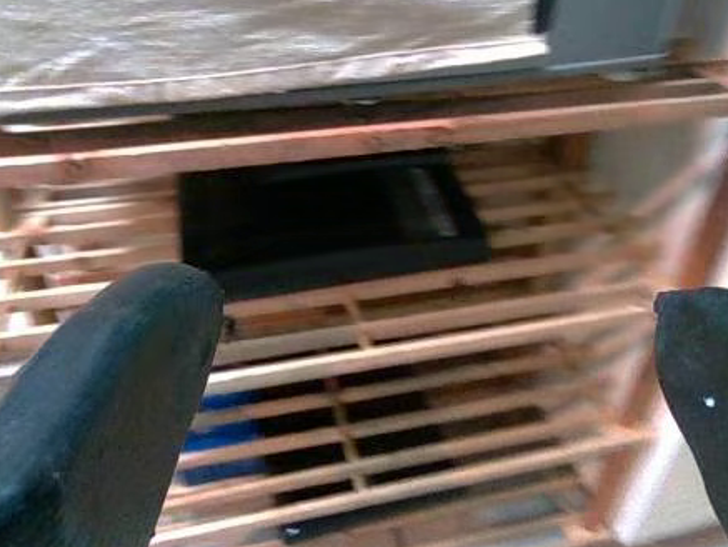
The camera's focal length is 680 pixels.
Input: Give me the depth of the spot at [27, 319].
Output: From the viewpoint of this photo, the spot at [27, 319] is 551 mm away.
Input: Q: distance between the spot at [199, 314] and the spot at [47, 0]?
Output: The real-world distance between the spot at [199, 314] and the spot at [47, 0] is approximately 267 mm.
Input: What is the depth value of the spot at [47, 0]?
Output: From the viewpoint of this photo, the spot at [47, 0] is 297 mm away.
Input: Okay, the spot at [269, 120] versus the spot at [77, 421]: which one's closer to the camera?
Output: Between the spot at [77, 421] and the spot at [269, 120], the nearer to the camera turns out to be the spot at [77, 421].
